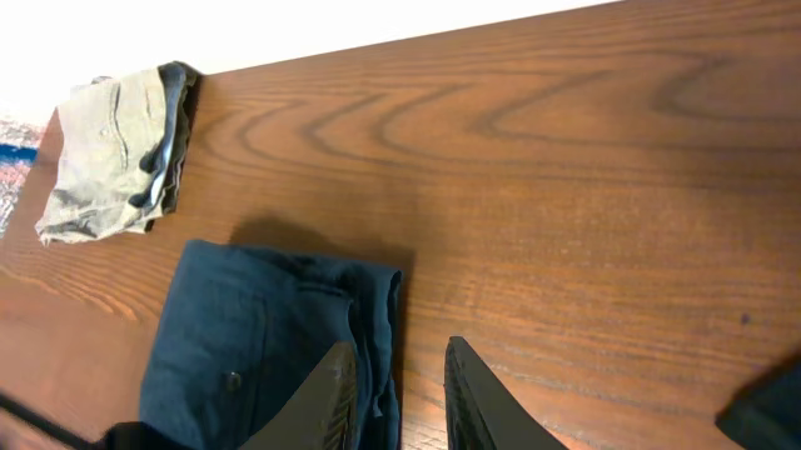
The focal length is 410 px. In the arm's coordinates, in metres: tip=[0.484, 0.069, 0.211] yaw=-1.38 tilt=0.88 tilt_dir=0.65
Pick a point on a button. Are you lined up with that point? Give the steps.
Button: pixel (232, 379)
Going straight down, the gripper lands at: (547, 368)
Error right in the image ~ -0.224 m
Error up in the image ~ -0.011 m
Image right, in the arm's axes = (cos(yaw), sin(yaw)) = (cos(-1.38), sin(-1.38)) = (0.190, -0.982)
Image up, in the arm's axes = (-sin(yaw), cos(yaw)) = (0.982, 0.190)
Move = error right * image right + error up * image up = -0.224 * (0.190, -0.982) + (-0.011) * (0.982, 0.190) = (-0.053, 0.218) m
New position = tip + move = (0.484, 0.069) + (-0.053, 0.218) = (0.431, 0.287) m
Length of the move = sqrt((-0.053)**2 + 0.218**2) = 0.224 m
Lined up (within 0.02 m)? 0.224 >= 0.02, so no
